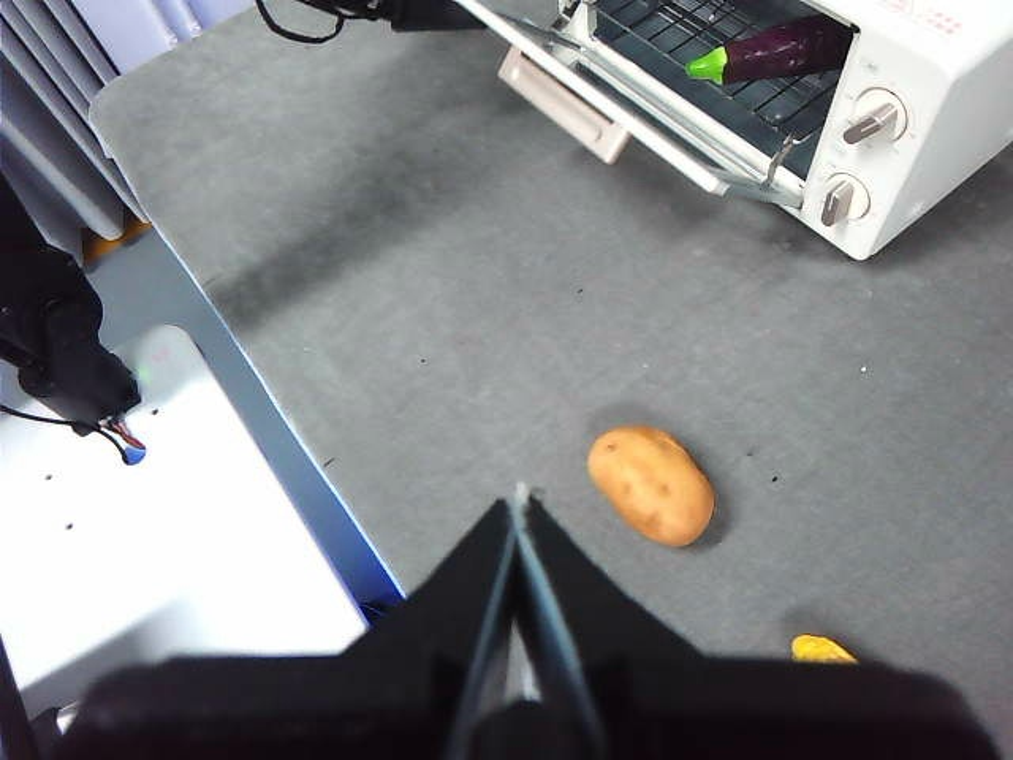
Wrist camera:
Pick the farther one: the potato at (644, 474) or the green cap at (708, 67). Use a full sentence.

Of the potato at (644, 474) and the green cap at (708, 67), the one sitting further away is the green cap.

